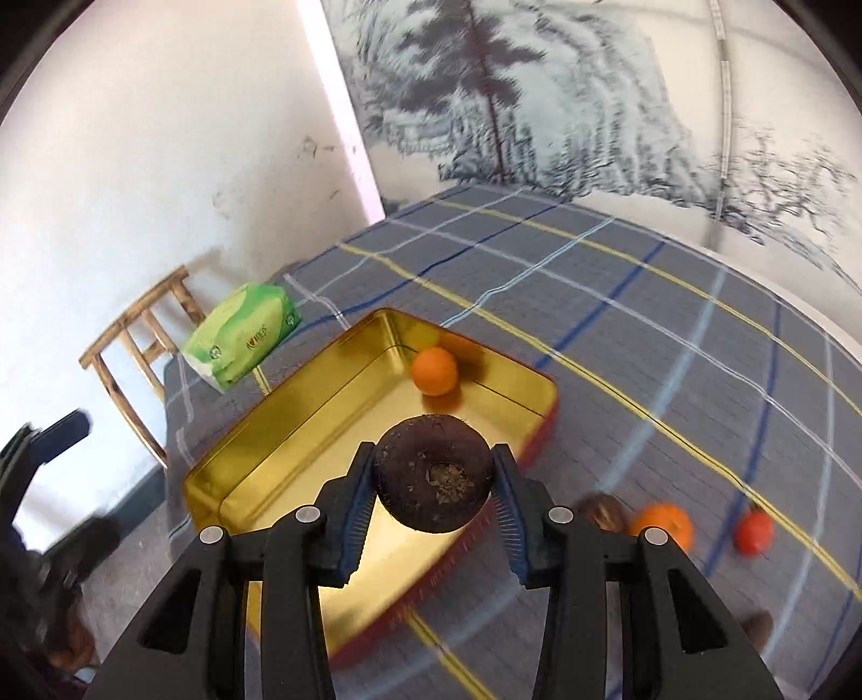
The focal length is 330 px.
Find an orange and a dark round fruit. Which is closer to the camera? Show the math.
Orange: pixel (435, 368), depth ≈ 25.1 cm
Dark round fruit: pixel (432, 462), depth ≈ 10.3 cm
Depths: 10.3 < 25.1
Answer: dark round fruit
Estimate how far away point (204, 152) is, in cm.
62.8
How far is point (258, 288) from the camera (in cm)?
35.8
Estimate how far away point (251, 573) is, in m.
0.062
